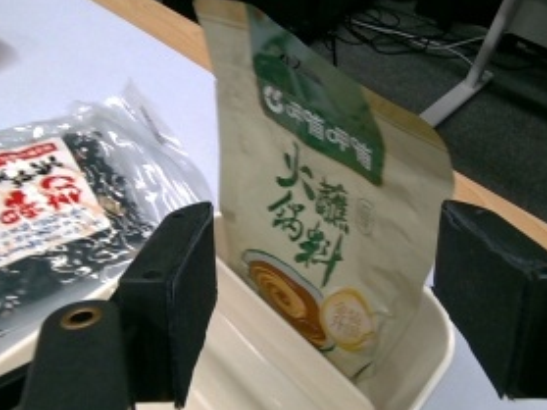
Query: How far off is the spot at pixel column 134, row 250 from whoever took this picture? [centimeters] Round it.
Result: 28 centimeters
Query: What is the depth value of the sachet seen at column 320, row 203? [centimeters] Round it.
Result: 18 centimeters
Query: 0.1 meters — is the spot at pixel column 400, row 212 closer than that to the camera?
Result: no
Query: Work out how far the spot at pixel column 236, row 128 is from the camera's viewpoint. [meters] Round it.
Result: 0.20 meters
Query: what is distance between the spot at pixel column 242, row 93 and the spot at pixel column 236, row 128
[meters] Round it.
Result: 0.02 meters
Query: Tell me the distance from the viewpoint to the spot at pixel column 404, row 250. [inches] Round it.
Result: 6 inches
